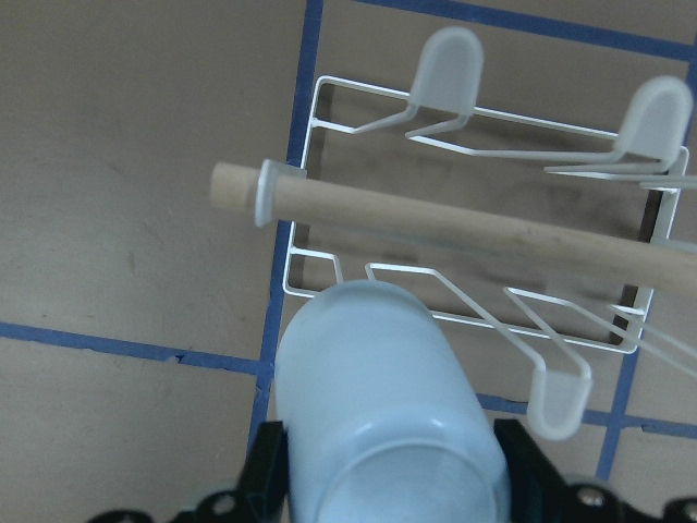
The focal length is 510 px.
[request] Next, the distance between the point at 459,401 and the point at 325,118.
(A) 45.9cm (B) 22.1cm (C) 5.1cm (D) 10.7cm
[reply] B
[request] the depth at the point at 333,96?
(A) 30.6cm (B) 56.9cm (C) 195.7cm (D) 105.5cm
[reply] A
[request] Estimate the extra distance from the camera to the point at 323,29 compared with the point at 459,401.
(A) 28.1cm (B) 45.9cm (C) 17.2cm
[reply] C
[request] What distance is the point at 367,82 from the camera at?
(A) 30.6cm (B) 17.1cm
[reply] A
